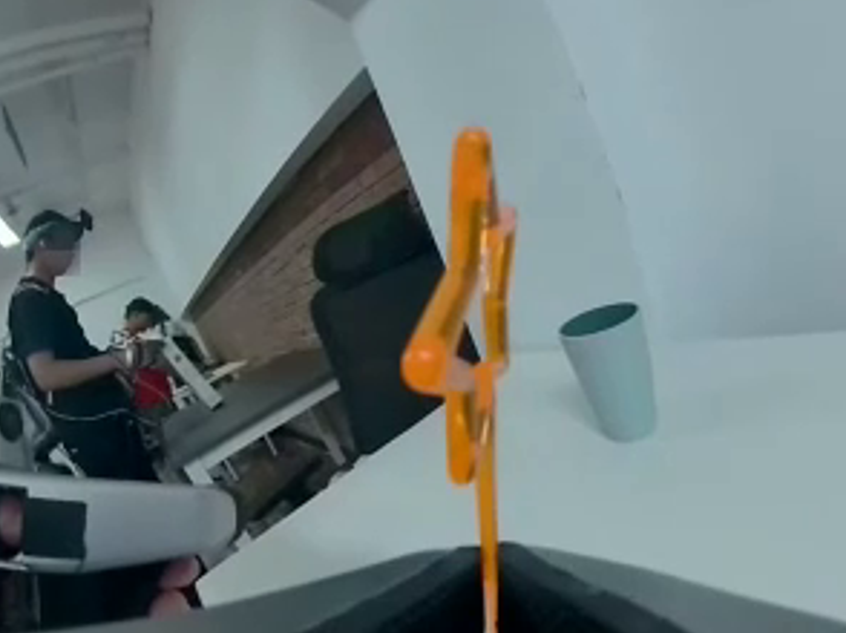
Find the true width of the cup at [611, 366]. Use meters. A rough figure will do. About 0.07 m
